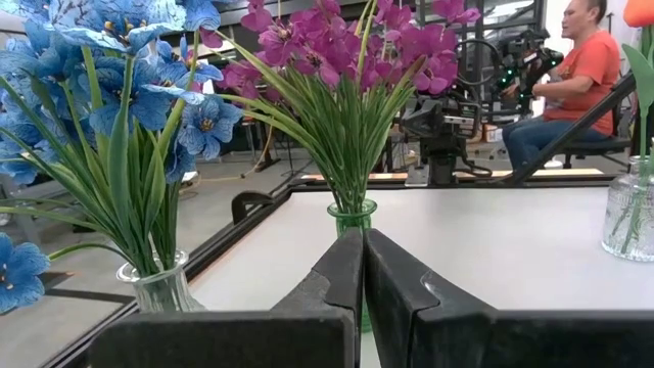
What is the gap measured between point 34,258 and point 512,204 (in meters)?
0.672

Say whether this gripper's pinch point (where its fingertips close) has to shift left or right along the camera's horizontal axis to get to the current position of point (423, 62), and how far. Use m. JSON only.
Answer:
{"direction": "right", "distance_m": 0.062}

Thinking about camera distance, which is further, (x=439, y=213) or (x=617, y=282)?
(x=439, y=213)

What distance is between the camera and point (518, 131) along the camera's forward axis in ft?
6.699

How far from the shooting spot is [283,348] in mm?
36

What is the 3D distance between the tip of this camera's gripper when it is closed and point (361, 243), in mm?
17

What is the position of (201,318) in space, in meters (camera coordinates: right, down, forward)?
(-0.014, 0.014, 0.035)

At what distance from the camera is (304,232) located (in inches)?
23.99

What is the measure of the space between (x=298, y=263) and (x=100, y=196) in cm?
34.4

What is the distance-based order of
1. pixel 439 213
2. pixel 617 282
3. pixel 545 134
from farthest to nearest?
pixel 545 134 > pixel 439 213 > pixel 617 282

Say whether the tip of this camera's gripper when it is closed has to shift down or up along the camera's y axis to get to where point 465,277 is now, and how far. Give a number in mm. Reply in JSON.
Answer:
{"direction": "down", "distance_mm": 97}

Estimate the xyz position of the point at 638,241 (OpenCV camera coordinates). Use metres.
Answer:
(0.386, 0.068, 0.410)

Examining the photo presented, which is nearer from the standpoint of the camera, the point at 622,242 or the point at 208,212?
the point at 622,242

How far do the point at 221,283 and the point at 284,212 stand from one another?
26.8cm

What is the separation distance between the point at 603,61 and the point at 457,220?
71.93 inches

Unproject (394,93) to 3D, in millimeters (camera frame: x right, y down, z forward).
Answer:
(53, -77, 270)

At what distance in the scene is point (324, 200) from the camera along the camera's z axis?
0.757 meters

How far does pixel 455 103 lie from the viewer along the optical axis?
1.852 feet

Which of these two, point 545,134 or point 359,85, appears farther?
point 545,134

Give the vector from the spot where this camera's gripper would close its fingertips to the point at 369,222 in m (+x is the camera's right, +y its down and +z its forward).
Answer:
(0.028, 0.014, 0.208)

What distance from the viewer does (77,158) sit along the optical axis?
0.185 meters

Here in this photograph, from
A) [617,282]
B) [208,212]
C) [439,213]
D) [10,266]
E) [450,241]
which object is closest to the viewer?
[10,266]

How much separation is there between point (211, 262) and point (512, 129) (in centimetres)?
213.1

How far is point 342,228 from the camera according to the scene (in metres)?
0.315

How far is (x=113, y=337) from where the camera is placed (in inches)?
1.40

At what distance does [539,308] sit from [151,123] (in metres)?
0.403

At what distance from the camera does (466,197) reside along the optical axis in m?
0.680
